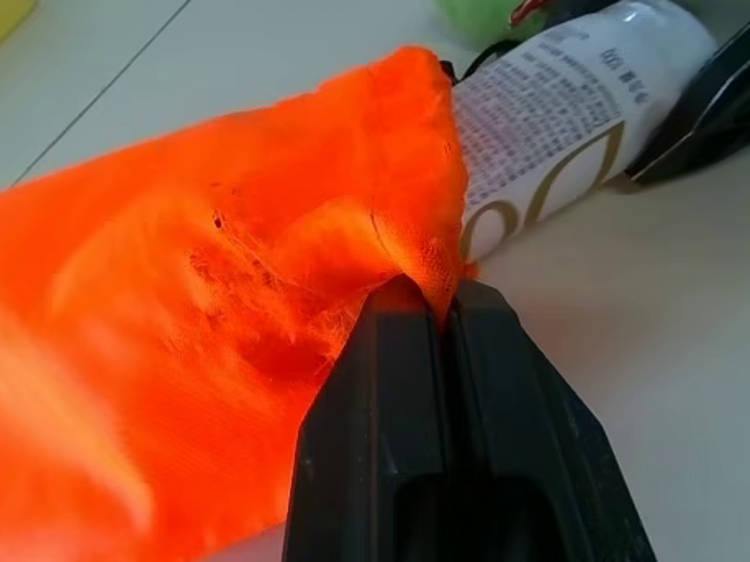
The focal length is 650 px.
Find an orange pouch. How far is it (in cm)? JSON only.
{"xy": [92, 353], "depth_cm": 12.4}
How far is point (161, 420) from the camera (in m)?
0.118
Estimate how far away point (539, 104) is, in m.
0.148
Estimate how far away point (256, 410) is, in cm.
11.3
